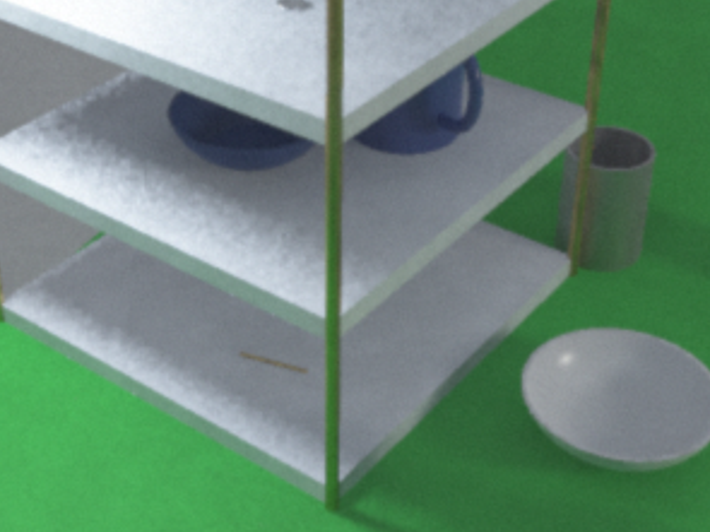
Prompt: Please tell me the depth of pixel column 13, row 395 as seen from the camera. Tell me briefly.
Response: About 0.952 m.

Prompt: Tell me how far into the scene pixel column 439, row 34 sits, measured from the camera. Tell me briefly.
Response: 0.795 m.

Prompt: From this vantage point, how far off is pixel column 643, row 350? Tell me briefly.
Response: It's 0.966 m away.

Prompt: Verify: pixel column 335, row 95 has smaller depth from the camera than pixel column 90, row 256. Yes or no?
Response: yes

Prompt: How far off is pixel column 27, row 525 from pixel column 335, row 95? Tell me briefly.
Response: I'd say 0.356 m.

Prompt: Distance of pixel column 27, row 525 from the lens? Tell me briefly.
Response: The depth is 0.855 m.

